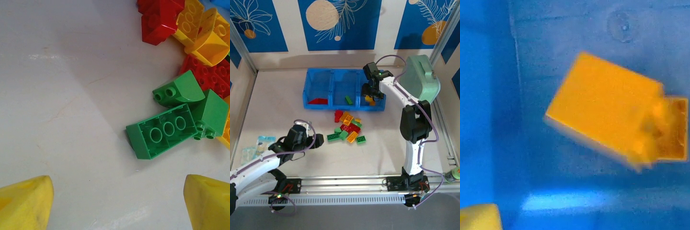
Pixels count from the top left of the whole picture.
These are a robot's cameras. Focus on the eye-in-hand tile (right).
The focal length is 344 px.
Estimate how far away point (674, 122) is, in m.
0.174
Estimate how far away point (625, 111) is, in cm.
15.6
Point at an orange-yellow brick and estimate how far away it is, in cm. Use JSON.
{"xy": [611, 118], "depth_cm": 15.6}
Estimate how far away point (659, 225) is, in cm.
16.4
